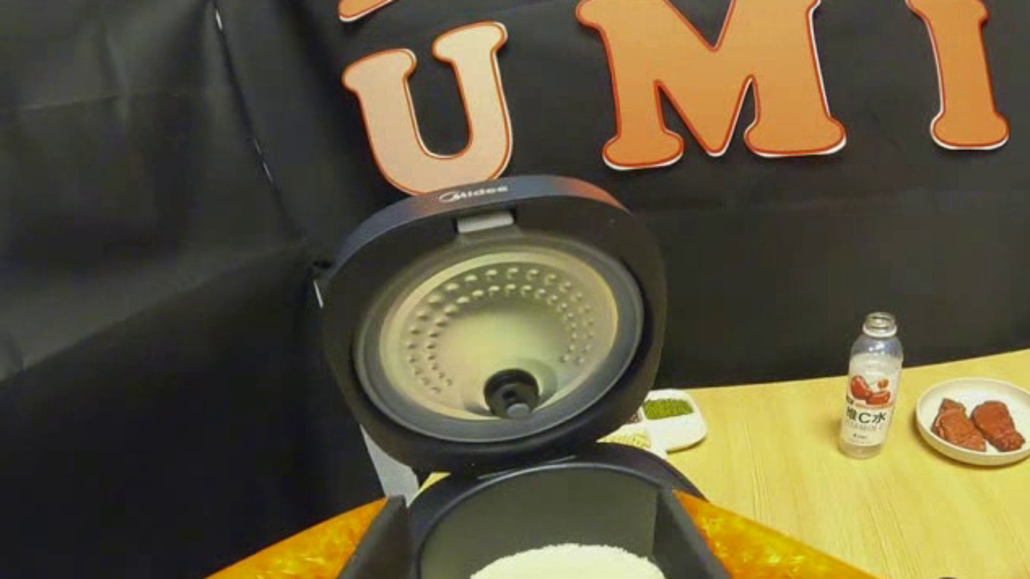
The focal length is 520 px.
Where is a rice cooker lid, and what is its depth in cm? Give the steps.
Location: (490, 291)
Edge pixels: (326, 359), (664, 290)
Apparent span = √((664 − 326)² + (359 − 290)²) = 345 px
Real span ≈ 22.4 cm
Depth = focal length × real span ÷ apparent span = 520 × 22.4 ÷ 345 = 33.8 cm
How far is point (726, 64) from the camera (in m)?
0.613
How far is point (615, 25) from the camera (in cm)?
64.5
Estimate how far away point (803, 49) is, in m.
0.566
